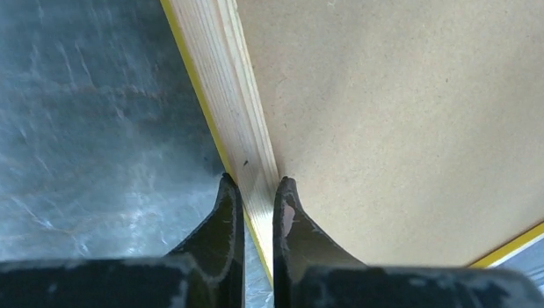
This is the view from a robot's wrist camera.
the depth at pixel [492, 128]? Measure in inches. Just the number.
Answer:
8.5
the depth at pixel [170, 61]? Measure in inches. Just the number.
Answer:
4.4
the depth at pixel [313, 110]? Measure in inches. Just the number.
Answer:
5.6
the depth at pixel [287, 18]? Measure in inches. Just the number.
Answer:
4.4
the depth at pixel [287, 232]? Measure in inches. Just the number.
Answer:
3.6
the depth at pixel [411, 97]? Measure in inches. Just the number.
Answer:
6.5
